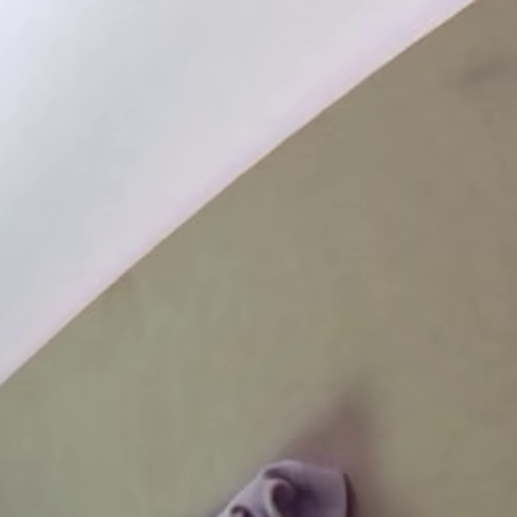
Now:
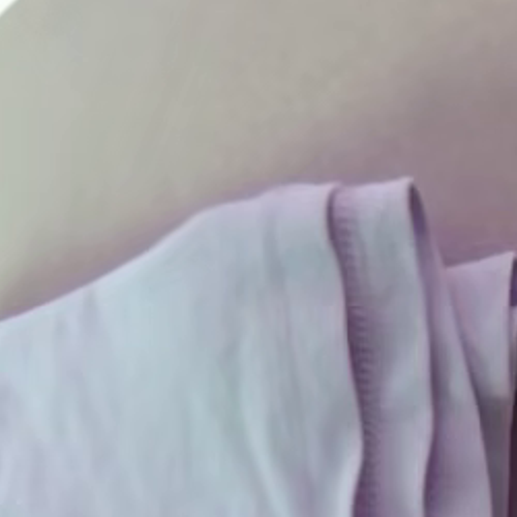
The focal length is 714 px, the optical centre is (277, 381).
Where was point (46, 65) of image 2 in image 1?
[101, 385]
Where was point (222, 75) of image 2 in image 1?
[230, 394]
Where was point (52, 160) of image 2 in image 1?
[124, 452]
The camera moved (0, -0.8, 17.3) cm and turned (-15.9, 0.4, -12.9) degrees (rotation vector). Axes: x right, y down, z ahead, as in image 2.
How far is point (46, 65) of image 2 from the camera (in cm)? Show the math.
In image 1: (101, 385)
Lens distortion: too large to triangulate
Depth by eye ≈ 31.6 cm
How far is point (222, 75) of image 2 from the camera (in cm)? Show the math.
In image 1: (230, 394)
Lens distortion: too large to triangulate
Depth by eye ≈ 22.2 cm
